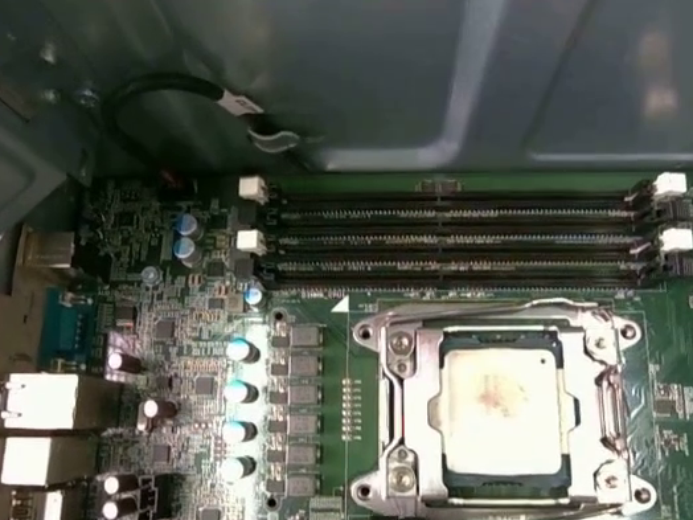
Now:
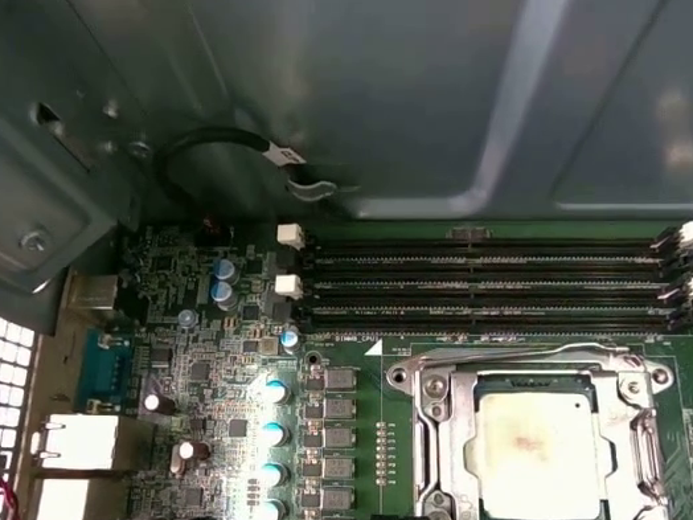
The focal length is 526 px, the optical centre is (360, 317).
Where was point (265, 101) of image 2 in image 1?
[213, 45]
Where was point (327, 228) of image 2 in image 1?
[294, 181]
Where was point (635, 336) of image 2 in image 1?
[605, 292]
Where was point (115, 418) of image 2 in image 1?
[75, 378]
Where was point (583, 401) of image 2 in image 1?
[549, 357]
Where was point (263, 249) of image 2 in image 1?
[228, 203]
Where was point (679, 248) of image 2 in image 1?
[653, 200]
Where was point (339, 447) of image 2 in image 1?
[304, 404]
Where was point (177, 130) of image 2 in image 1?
[124, 77]
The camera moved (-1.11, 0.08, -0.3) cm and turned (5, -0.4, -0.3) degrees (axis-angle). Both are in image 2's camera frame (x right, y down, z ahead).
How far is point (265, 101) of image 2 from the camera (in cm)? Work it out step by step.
In image 1: (213, 45)
Lens distortion: small
Corrected for the turn = (213, 45) rotated by (-5, 0.4, 0.3) degrees = (224, 101)
Parallax in x = 224 - 265 = -41 px
Pixels from centre = 224 - 360 = -136 px
Depth = (focal length · move right - pixels from centre · move ahead) / parallax = (526 · (-1.11) - (-136) · (-0.3)) / (-41) = (-583.86 - 40.8) / (-41) = -624.66 / (-41) = 15.2 cm
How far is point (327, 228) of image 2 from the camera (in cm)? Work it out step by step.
In image 1: (294, 181)
Lens distortion: small
Corrected for the turn = (294, 181) rotated by (-5, 0.4, 0.3) degrees = (299, 229)
Parallax in x = 299 - 327 = -28 px
Pixels from centre = 299 - 360 = -61 px
Depth = (focal length · move right - pixels from centre · move ahead) / parallax = (526 · (-1.11) - (-61) · (-0.3)) / (-28) = (-583.86 - 18.3) / (-28) = -602.16 / (-28) = 21.5 cm
